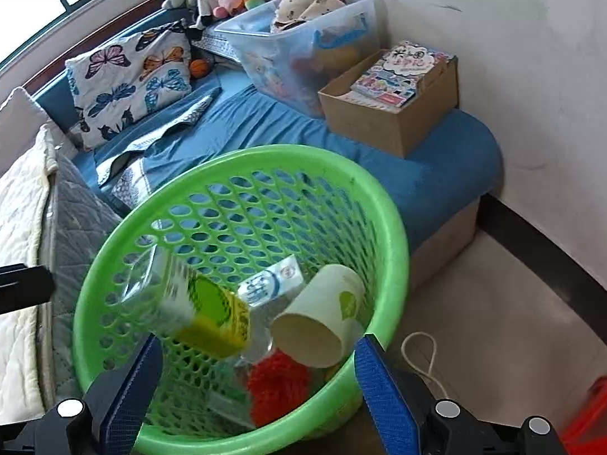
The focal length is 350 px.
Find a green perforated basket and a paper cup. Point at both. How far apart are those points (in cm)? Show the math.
Green perforated basket: pixel (247, 209), depth ≈ 36.1 cm
Paper cup: pixel (318, 329), depth ≈ 27.3 cm
Difference in the image plane ≈ 12.4 cm
Depth difference = 36.1 − 27.3 = 8.8 cm
Straight-line distance = √(difference in the image plane² + depth difference²) = √(12.4² + 8.8²) = 15.2 cm
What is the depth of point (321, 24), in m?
0.62
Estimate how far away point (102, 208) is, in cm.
56.7
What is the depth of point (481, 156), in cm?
59.3
